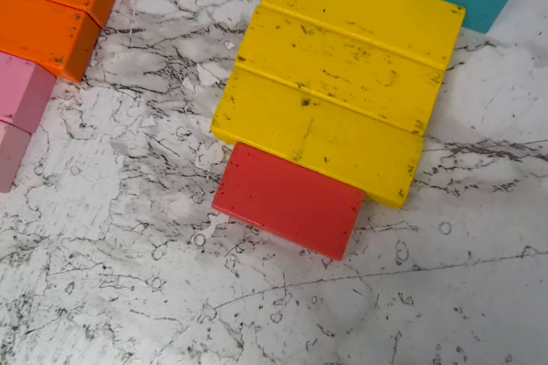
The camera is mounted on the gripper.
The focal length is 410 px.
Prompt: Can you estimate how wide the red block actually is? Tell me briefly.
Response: Somewhere near 0.03 m.

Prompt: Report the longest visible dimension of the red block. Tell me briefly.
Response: It comes to about 0.06 m.

